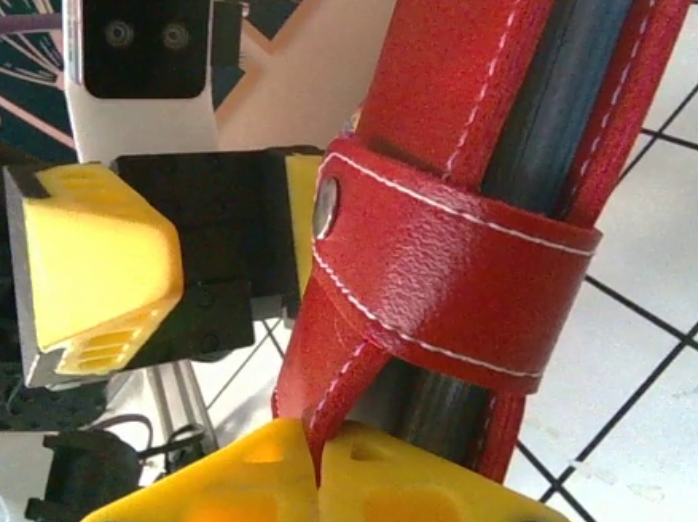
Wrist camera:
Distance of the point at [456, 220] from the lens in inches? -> 2.9
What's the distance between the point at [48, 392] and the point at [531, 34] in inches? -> 11.0
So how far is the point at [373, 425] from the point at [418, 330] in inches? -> 1.0
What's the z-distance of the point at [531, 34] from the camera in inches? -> 2.8
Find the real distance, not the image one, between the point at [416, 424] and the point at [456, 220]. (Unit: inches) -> 1.4
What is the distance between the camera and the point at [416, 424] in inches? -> 3.7
